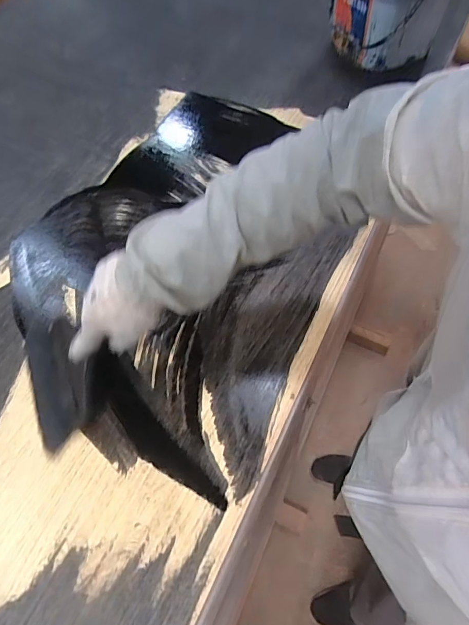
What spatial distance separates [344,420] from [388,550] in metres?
1.01

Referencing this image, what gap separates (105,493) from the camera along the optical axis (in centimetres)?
47.0

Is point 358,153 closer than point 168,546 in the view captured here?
Yes

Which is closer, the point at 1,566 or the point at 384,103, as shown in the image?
the point at 384,103

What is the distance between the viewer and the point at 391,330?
164.1cm

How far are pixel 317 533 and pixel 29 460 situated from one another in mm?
1034

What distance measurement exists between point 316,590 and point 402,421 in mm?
990

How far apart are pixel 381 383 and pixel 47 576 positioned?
4.260 ft

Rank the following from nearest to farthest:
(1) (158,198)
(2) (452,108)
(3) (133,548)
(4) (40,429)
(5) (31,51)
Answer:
(2) (452,108)
(3) (133,548)
(4) (40,429)
(1) (158,198)
(5) (31,51)

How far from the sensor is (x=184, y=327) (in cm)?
57.5

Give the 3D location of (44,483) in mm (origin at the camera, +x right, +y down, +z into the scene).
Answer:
(-226, 205, 480)

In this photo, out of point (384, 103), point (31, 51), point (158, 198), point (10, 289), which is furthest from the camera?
point (31, 51)

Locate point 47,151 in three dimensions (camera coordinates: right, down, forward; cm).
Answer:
(-36.3, -31.1, 79.4)

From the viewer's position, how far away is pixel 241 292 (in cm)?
61.2

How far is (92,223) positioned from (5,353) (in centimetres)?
26.1

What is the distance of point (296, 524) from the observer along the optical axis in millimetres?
1253

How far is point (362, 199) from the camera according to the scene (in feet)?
1.25

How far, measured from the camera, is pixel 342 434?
1.39 metres

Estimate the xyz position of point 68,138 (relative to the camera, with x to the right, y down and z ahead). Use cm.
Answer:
(-33.2, -34.7, 81.7)

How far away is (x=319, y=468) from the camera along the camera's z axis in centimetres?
133.4

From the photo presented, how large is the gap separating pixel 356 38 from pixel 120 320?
86.6cm

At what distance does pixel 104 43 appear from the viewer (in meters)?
0.99

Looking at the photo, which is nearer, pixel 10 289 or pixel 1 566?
pixel 1 566
